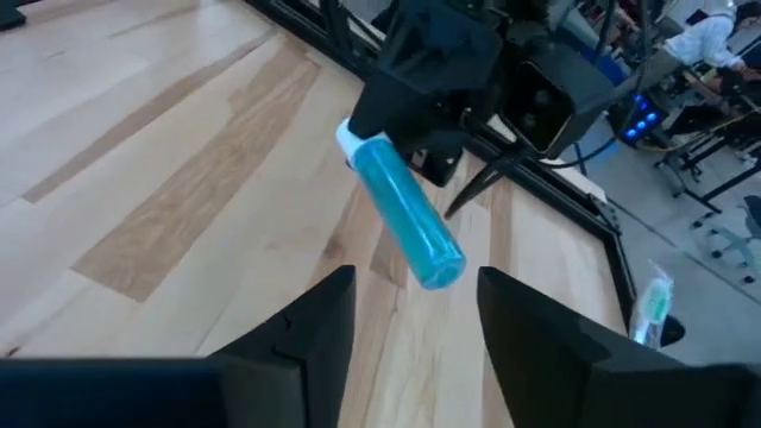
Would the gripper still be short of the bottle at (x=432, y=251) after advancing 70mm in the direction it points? no
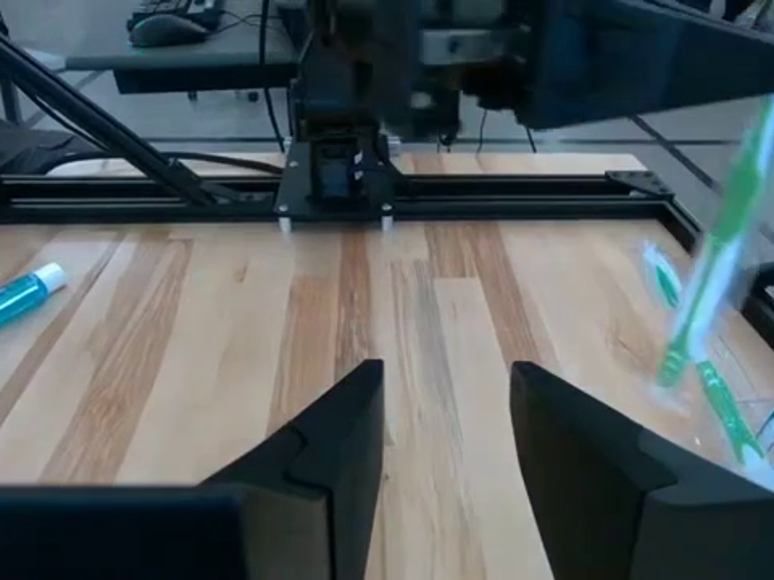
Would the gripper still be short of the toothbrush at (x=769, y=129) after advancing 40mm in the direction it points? yes
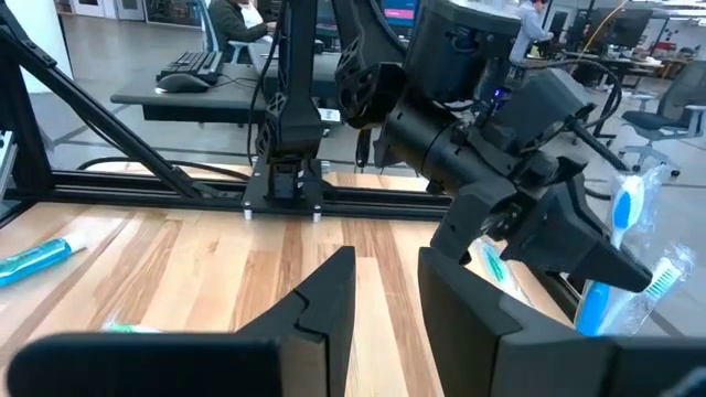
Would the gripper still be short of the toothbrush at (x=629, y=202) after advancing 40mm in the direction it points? yes
